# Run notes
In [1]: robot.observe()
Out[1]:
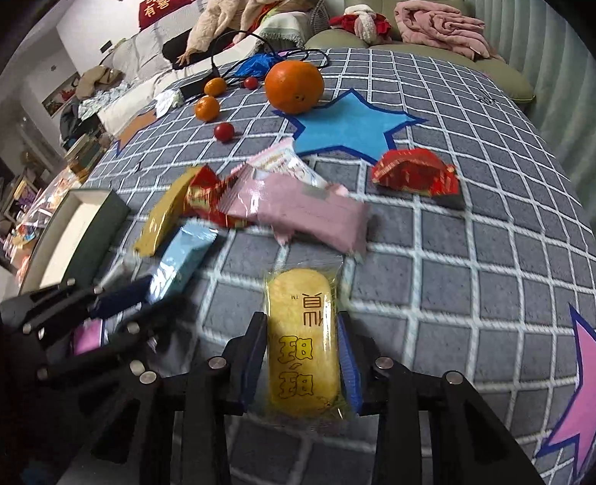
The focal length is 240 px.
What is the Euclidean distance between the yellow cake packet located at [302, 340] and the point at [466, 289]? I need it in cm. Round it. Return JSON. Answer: {"value_cm": 10}
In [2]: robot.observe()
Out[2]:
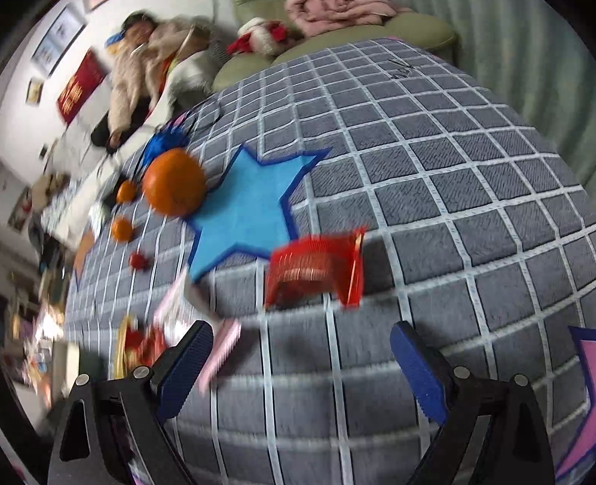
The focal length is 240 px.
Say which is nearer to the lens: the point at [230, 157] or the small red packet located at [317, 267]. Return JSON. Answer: {"value": "small red packet located at [317, 267]"}
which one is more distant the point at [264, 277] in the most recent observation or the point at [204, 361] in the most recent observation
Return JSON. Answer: {"value": "point at [264, 277] in the most recent observation"}
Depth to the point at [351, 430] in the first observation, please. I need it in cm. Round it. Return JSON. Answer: {"value_cm": 9}
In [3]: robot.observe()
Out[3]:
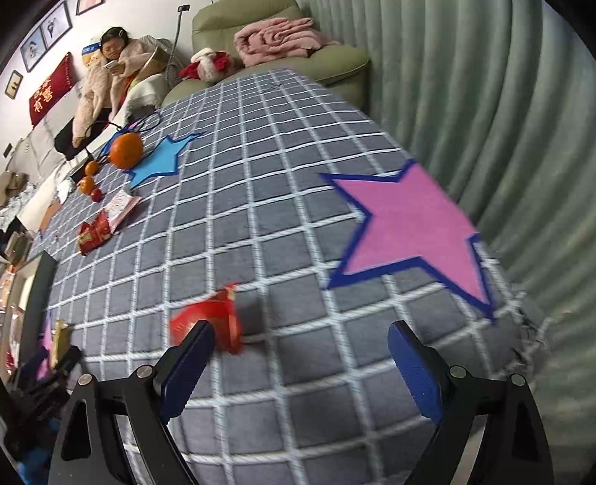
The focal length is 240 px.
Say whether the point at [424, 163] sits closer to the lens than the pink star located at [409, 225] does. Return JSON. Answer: {"value": false}
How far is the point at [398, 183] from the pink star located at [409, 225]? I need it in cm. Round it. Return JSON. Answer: {"value_cm": 5}
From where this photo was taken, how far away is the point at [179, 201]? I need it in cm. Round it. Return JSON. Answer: {"value_cm": 23}
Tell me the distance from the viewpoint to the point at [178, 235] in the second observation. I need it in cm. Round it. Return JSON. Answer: {"value_cm": 21}
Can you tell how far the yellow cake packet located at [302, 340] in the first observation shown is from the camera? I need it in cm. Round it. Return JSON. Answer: {"value_cm": 11}
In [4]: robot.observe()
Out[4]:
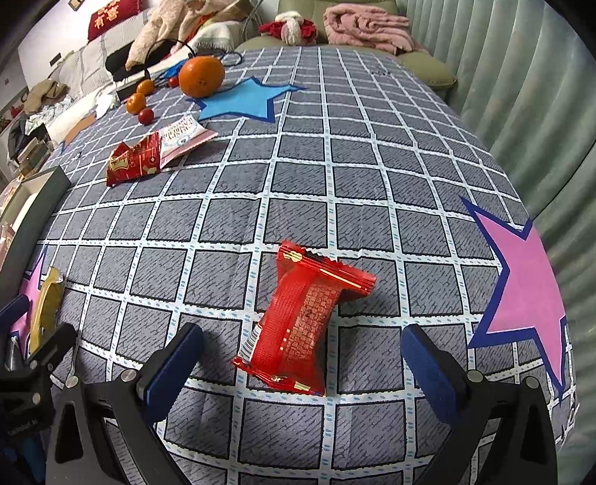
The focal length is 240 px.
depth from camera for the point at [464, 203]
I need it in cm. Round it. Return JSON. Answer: {"value_cm": 16}
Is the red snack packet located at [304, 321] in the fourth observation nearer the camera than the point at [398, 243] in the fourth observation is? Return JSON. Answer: {"value": true}
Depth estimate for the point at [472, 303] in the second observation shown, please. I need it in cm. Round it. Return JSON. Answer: {"value_cm": 10}
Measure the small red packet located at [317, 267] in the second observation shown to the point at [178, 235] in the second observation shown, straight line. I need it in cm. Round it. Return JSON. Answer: {"value_cm": 16}
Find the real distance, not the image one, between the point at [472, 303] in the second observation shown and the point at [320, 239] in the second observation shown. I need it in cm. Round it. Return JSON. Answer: {"value_cm": 9}
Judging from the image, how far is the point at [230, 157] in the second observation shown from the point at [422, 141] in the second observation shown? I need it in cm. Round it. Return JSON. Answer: {"value_cm": 19}
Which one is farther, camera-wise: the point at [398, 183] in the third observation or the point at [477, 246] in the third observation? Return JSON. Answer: {"value": "point at [398, 183] in the third observation"}
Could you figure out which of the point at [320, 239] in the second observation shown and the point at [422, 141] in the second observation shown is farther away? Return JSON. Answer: {"value": "point at [422, 141] in the second observation shown"}
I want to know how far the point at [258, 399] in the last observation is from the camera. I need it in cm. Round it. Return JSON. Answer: {"value_cm": 9}
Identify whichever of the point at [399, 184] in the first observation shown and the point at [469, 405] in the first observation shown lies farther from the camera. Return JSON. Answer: {"value": "point at [399, 184] in the first observation shown"}
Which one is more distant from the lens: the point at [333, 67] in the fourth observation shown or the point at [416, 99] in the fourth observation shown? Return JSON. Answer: {"value": "point at [333, 67] in the fourth observation shown"}
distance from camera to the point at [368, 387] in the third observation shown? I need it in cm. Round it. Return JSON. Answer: {"value_cm": 11}
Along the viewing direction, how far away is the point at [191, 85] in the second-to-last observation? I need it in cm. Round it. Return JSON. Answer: {"value_cm": 85}
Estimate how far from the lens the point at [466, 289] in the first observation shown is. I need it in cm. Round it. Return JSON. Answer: {"value_cm": 12}
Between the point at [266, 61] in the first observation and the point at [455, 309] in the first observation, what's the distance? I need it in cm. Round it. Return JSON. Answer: {"value_cm": 41}
